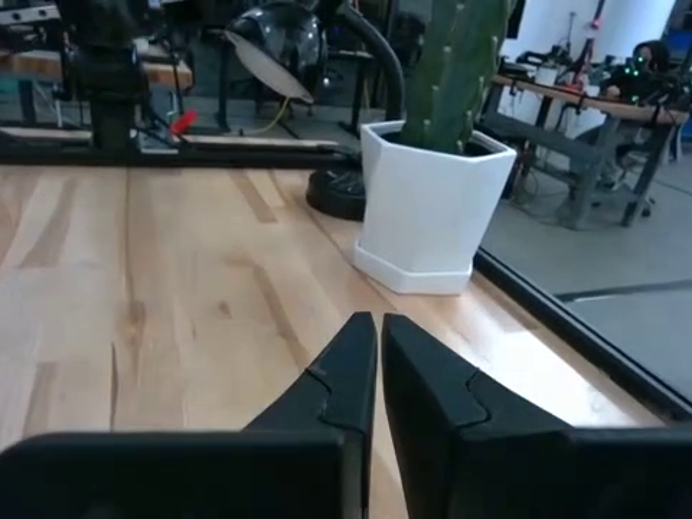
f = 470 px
Query: nearer the camera? the surface at (349,74) or the surface at (482,405)
Answer in JSON.
Result: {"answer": "surface at (482,405)"}
Query: Quick one: depth of the surface at (45,424)? Measure in millimeters. Answer in JSON.
Result: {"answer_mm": 258}
Query: How far is the surface at (483,199) from where the picture was taken? Measure in millimeters. Answer in JSON.
Result: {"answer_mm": 409}
Query: Find the depth of the surface at (193,255). Measure in millimeters. Answer in JSON.
Result: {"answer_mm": 453}
Query: How far back from the lens is the surface at (342,253)? Measure in millimeters. Answer in JSON.
Result: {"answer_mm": 504}
Query: In this picture, how far from the camera is the surface at (617,306)? Measure in millimeters. Answer in JSON.
Result: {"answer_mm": 2017}
Query: If you measured straight from the surface at (193,255) to the surface at (349,74) with a ruler, what would you get? Measure in millimeters. Answer in JSON.
Result: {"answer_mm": 4437}
